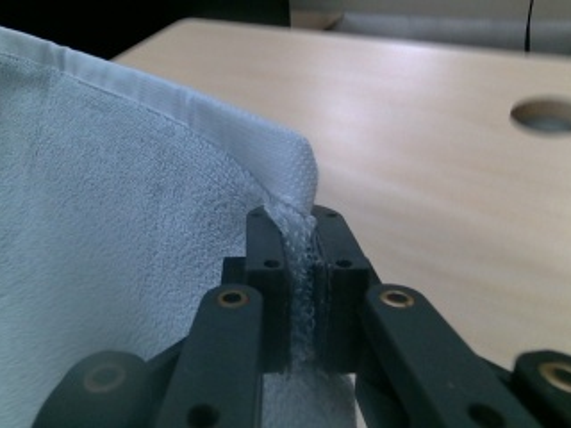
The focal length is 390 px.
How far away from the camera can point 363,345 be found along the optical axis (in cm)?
7.9

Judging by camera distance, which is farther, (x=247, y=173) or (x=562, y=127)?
(x=562, y=127)

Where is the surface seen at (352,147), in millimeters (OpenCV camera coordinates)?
(54, -54, 321)

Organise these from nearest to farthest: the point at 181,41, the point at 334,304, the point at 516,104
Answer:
the point at 334,304
the point at 516,104
the point at 181,41

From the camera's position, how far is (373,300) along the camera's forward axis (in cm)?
7.1

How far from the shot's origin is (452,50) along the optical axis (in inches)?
15.52

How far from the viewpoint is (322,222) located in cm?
10.2

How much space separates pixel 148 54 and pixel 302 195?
538mm

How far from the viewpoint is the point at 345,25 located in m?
1.998

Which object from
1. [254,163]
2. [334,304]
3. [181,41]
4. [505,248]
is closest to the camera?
[334,304]

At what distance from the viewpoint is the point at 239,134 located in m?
0.147

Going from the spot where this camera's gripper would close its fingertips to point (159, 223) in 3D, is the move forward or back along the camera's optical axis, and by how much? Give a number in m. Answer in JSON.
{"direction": "forward", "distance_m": 0.055}

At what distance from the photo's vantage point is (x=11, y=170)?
22.8 centimetres

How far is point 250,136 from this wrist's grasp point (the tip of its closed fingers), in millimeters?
47

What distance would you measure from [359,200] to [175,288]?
161mm

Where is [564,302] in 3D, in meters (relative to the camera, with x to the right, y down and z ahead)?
(0.140, 0.044, 0.205)

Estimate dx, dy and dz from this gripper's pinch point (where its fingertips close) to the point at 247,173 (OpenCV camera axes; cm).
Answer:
(-1.4, -2.1, 2.8)

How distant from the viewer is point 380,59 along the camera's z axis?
0.410 m

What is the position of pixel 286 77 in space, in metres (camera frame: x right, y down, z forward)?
(0.000, -0.149, 0.424)

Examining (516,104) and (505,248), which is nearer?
(505,248)

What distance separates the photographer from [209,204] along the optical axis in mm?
152

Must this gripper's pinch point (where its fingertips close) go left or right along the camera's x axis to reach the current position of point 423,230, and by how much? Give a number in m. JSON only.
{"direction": "right", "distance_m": 0.086}

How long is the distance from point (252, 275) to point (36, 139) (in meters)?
0.210

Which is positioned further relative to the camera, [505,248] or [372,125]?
[372,125]

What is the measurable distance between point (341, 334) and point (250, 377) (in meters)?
0.032

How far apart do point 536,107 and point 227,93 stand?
0.286 metres

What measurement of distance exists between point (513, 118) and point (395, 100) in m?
0.093
